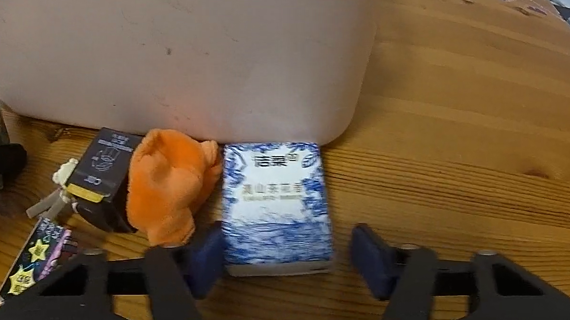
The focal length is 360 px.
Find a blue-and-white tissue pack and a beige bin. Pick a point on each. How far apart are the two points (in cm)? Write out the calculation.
Blue-and-white tissue pack: pixel (277, 228), depth ≈ 14.3 cm
Beige bin: pixel (211, 9), depth ≈ 11.7 cm
Offset in the image plane ≈ 8.5 cm
Depth offset = 14.3 − 11.7 = 2.6 cm
Total distance = √(offset in the image plane² + depth offset²) = √(8.5² + 2.6²) = 8.9 cm
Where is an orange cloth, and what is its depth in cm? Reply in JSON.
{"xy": [174, 172], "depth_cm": 15.3}
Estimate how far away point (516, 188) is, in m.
0.185
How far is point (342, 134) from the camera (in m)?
0.207
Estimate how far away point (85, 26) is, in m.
0.124
